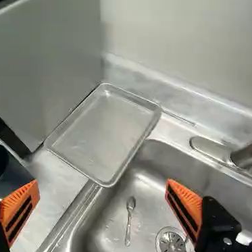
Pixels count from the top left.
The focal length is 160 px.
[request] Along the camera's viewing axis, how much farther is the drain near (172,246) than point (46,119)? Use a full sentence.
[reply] The depth gap between point (46,119) and the farther drain near (172,246) is 123 millimetres.
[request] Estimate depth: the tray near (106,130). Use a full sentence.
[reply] In this image, the depth of the tray near (106,130) is roughly 505 millimetres.
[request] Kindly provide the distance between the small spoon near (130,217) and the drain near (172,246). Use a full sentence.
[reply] The estimated distance from the drain near (172,246) to the small spoon near (130,217) is 165 millimetres.
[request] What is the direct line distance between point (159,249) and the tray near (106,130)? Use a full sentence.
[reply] The Euclidean distance from point (159,249) to the tray near (106,130) measures 430 millimetres.
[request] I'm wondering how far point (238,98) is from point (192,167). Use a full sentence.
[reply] Going straight from point (192,167) to point (238,98) covers 217 millimetres.
